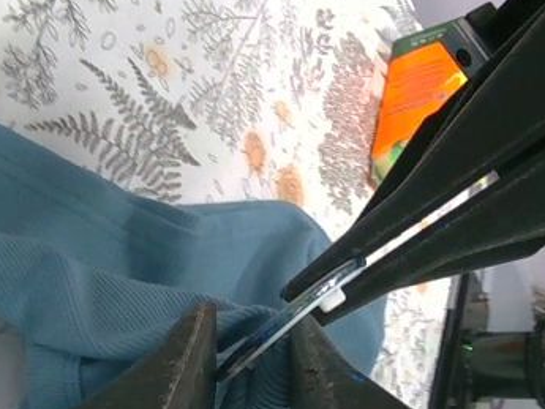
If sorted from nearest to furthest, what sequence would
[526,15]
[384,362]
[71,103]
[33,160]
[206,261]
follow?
[526,15] < [33,160] < [71,103] < [206,261] < [384,362]

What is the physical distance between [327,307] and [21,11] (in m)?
0.172

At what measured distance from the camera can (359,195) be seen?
18.09 inches

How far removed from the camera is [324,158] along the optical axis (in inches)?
16.63

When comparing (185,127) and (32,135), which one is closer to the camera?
(32,135)

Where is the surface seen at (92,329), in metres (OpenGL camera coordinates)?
(-0.057, -0.040, -0.193)

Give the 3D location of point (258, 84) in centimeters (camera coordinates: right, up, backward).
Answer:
(-0.9, 7.0, -36.9)

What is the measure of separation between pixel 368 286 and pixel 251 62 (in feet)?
0.800

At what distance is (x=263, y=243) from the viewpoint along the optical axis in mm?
331

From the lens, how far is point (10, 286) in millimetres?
193

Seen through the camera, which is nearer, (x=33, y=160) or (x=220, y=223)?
(x=33, y=160)

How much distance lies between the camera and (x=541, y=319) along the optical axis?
54.0cm

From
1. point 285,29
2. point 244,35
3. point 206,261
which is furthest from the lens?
point 285,29

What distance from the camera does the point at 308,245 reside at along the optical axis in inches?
13.95

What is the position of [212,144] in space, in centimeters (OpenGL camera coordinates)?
(-3.1, 3.1, -32.3)

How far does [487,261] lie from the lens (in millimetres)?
179

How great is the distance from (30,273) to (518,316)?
2.359ft

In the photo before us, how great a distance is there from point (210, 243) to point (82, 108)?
87 millimetres

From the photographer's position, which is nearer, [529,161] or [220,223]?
[529,161]

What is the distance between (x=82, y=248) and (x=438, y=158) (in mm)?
153

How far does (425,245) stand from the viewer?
0.463 ft

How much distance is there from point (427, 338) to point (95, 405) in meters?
0.475

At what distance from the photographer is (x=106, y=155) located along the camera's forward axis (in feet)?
0.861
